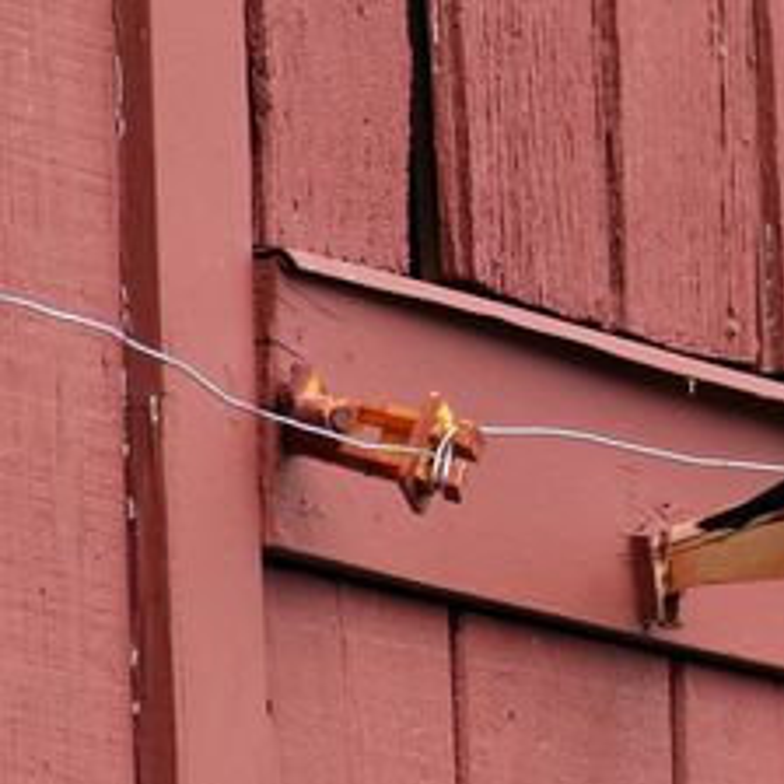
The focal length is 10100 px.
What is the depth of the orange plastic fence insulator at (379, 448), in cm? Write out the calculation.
Edge pixels: (281, 386), (466, 475)
Physical size ≈ 18.6 cm
Apparent size = √((466 − 281)² + (475 − 386)²) = 205 px
Depth = focal length × physical size / apparent size = 10100 × 18.6 / 205 = 916.4 cm
